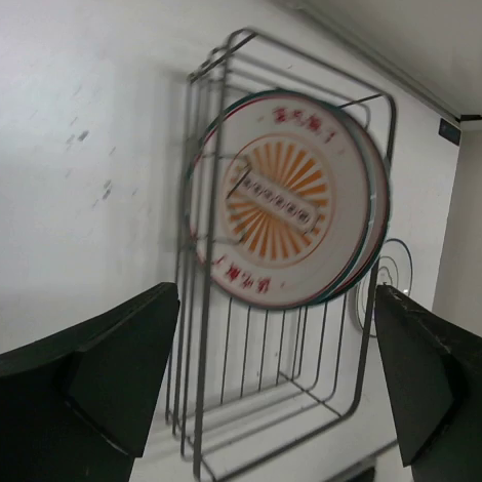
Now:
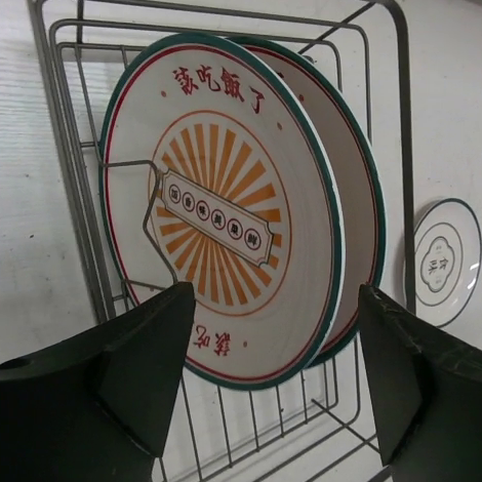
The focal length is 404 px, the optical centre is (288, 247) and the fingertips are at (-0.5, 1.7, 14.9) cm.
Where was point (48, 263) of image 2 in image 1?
[141, 213]
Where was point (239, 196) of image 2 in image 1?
[299, 189]
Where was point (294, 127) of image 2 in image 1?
[352, 155]
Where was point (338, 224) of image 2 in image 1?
[369, 216]
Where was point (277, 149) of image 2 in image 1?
[334, 165]
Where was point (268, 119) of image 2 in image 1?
[333, 147]
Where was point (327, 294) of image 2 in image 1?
[351, 256]
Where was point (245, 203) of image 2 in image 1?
[303, 194]
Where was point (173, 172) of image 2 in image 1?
[251, 167]
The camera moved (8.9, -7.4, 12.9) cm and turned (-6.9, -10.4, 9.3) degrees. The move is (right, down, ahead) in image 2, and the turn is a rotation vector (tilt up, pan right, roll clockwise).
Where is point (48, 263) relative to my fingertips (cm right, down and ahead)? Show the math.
Same point in image 1: (141, 213)
Lens distortion: small
With the camera's turn undone = (141, 213) rotated by (6.9, 10.4, -9.3) degrees = (211, 184)
Parallax in x = 211 − 48 = 163 px
Pixels from centre = 211 − 288 = -77 px
Depth = (focal length × move right − pixels from centre × move ahead) ÷ parallax = (404 × 8.9 − (-77) × 12.9) ÷ 163 = (3595.6 − (-993.3)) ÷ 163 = 4588.9 ÷ 163 = 28.2 cm
Right of the camera = (x − centre x) × depth ÷ focal length = (48 − 288) × 28.2 ÷ 404 = -16.8 cm
Down from the camera = (y − centre y) × depth ÷ focal length = (263 − 247) × 28.2 ÷ 404 = 1.1 cm
Offset = (right, down, depth) − fingertips = (-16.8, 1.1, 28.2) − (-0.5, 1.7, 14.9) = (-16.3, -0.6, 13.3) cm
Between the fingers? no
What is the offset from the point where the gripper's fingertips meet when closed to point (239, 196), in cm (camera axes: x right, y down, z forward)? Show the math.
Same point in image 1: (299, 189)
Lens distortion: small
With the camera's turn undone = (299, 189) rotated by (6.9, 10.4, -9.3) degrees = (360, 129)
Parallax in x = 360 − 239 = 121 px
Pixels from centre = 360 − 288 = 72 px
Depth = (focal length × move right − pixels from centre × move ahead) ÷ parallax = (404 × 8.9 − 72 × 12.9) ÷ 121 = (3595.6 − 928.8) ÷ 121 = 2666.8 ÷ 121 = 22.0 cm
Right of the camera = (x − centre x) × depth ÷ focal length = (239 − 288) × 22.0 ÷ 404 = -2.7 cm
Down from the camera = (y − centre y) × depth ÷ focal length = (196 − 247) × 22.0 ÷ 404 = -2.8 cm
Offset = (right, down, depth) − fingertips = (-2.7, -2.8, 22.0) − (-0.5, 1.7, 14.9) = (-2.2, -4.5, 7.1) cm
Between the fingers? no
